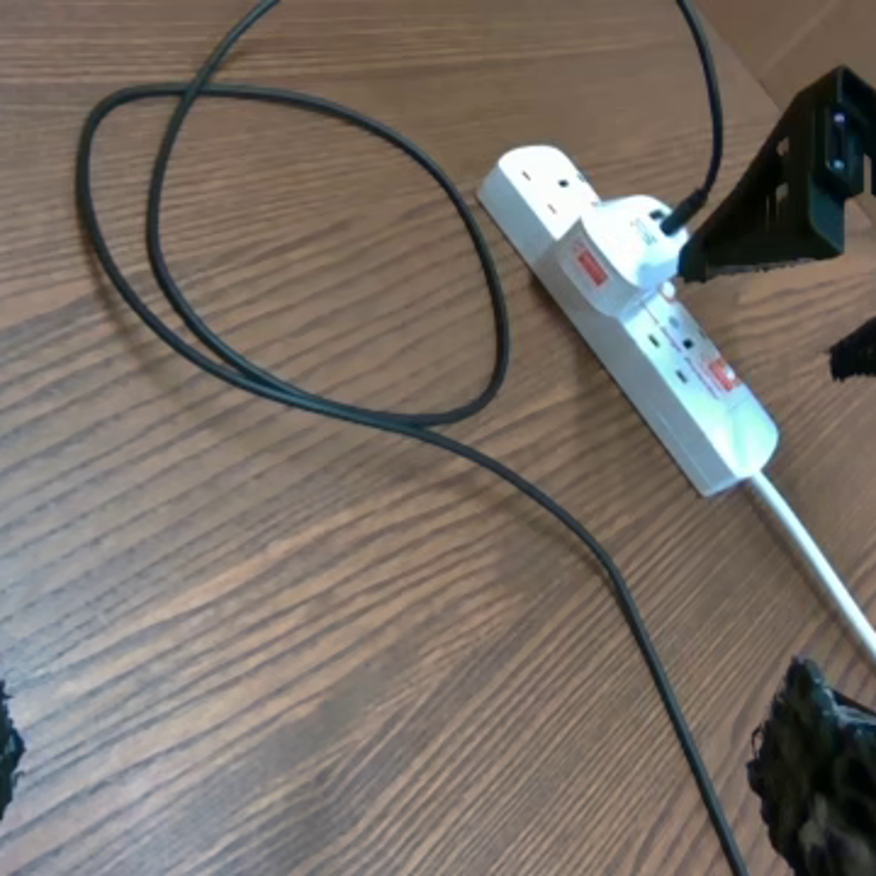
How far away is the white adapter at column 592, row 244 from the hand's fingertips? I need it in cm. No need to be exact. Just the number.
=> 31
